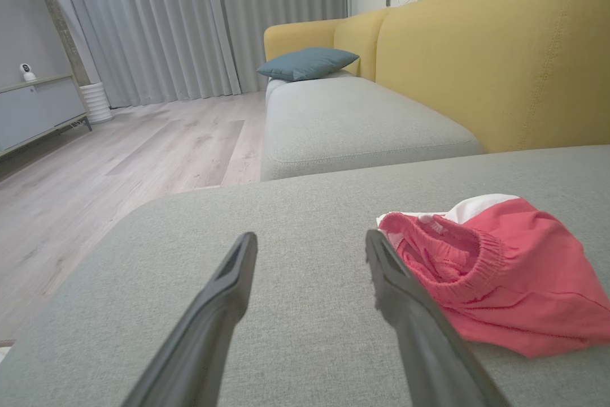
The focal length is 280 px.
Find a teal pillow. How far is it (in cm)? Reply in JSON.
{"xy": [306, 61], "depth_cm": 160.1}
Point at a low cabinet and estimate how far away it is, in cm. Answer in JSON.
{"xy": [5, 118], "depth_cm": 169.8}
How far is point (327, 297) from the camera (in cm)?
25.4
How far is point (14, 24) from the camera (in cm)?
209.6
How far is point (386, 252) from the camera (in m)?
0.091
